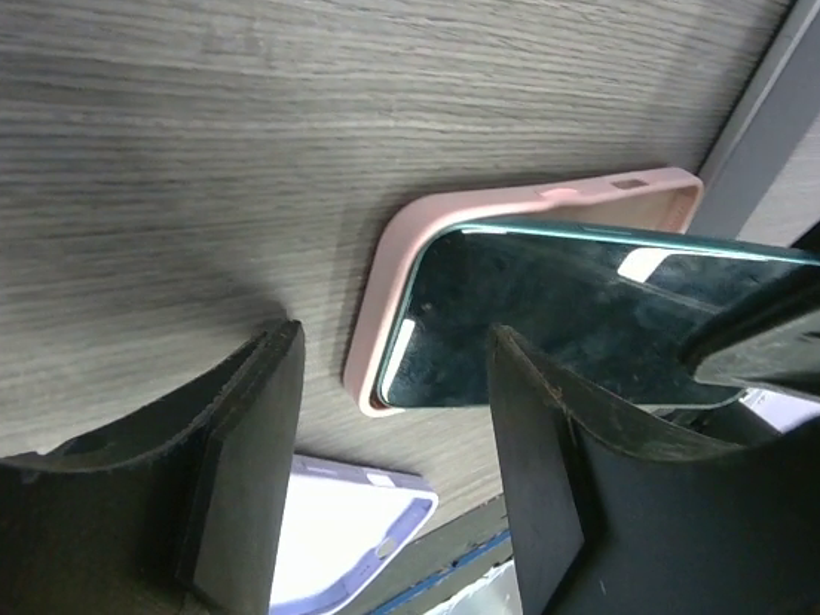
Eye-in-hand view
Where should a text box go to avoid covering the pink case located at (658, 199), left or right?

left

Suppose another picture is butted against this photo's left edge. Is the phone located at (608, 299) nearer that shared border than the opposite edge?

no

